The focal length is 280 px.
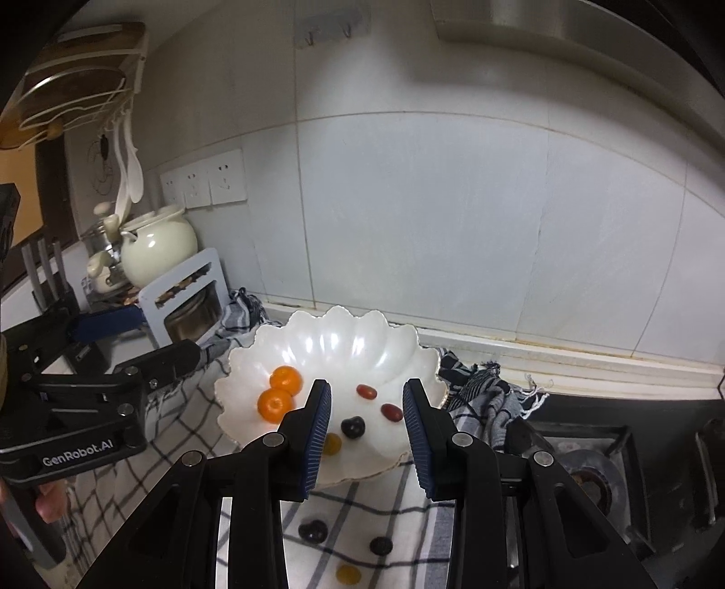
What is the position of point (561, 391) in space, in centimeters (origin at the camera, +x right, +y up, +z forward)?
(30.5, -12.6, 34.9)

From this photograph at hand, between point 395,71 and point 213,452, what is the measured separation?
532 mm

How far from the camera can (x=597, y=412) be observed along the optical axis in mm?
283

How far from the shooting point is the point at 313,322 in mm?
433

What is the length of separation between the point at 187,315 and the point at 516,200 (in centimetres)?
54.2

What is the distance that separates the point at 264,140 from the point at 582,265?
0.498m

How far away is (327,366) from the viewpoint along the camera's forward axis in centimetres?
41.5

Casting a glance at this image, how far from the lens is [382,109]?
0.928 ft

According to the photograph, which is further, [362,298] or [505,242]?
[362,298]

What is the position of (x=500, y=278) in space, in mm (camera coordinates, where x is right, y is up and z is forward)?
(184, 46, 355)

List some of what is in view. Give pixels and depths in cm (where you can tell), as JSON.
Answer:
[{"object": "dark grape", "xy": [313, 530], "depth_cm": 20.3}, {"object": "scalloped white bowl", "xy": [345, 349], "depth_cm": 42.9}, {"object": "checked cloth", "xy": [399, 508], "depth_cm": 23.7}, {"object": "gas hob", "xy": [589, 471]}]

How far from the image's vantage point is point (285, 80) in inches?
11.21

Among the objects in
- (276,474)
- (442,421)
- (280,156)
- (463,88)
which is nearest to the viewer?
(276,474)

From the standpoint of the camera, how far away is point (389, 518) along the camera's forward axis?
9.00 inches

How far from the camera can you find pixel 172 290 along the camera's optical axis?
1.257 feet

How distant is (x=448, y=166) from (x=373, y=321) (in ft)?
0.821

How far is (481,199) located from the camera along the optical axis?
309 mm

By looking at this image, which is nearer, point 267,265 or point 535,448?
point 535,448
